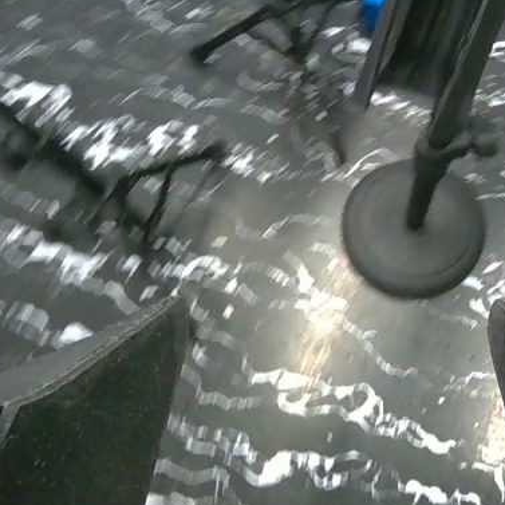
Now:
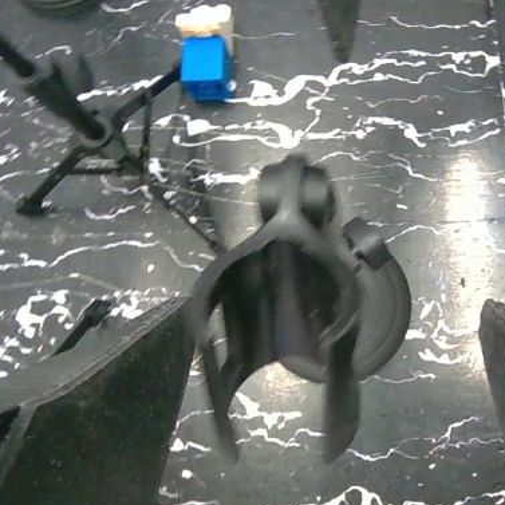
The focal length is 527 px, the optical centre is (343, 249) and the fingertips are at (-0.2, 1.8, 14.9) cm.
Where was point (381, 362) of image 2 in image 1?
[433, 290]
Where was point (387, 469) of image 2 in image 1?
[400, 383]
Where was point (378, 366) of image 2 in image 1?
[429, 293]
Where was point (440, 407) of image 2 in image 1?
[469, 353]
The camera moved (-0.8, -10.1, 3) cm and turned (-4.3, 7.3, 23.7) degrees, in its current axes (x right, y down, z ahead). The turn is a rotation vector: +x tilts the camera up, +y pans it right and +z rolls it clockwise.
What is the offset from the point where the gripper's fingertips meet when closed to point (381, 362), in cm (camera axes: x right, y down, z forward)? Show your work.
Match in image 1: (433, 290)
Lens distortion: small
With the camera's turn undone = (433, 290) rotated by (4.3, -7.3, -23.7) degrees = (367, 226)
Shift in y = 226 − 362 = -136 px
Pixels from centre = 226 − 249 = -23 px
Depth = (focal length × move down − pixels from centre × move ahead) / shift = (527 × (-10.1) − (-23) × 3) / (-136) = (-5322.7 − (-69)) / (-136) = -5253.7 / (-136) = 38.6 cm
Right of the camera = (x − centre x) × depth / focal length = (381 − 343) × 38.6 / 527 = 2.8 cm
Down from the camera = (y − centre y) × depth / focal length = (362 − 249) × 38.6 / 527 = 8.3 cm
From the fingertips = (right, down, depth) − fingertips = (2.8, 8.3, 38.6) − (-0.2, 1.8, 14.9) = (3.0, 6.5, 23.7) cm
Between the fingers? no
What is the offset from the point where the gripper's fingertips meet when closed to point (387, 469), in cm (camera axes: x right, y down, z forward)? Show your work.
Match in image 1: (400, 383)
Lens distortion: small
With the camera's turn undone = (400, 383) rotated by (4.3, -7.3, -23.7) degrees = (374, 322)
Shift in y = 322 − 469 = -147 px
Pixels from centre = 322 − 249 = 73 px
Depth = (focal length × move down − pixels from centre × move ahead) / shift = (527 × (-10.1) − 73 × 3) / (-147) = (-5322.7 − 219) / (-147) = -5541.7 / (-147) = 37.7 cm
Right of the camera ≈ 3.2 cm
Down from the camera ≈ 15.9 cm
From the fingertips = (right, down, depth) − fingertips = (3.2, 15.9, 37.7) − (-0.2, 1.8, 14.9) = (3.4, 14.1, 22.8) cm
Between the fingers? no
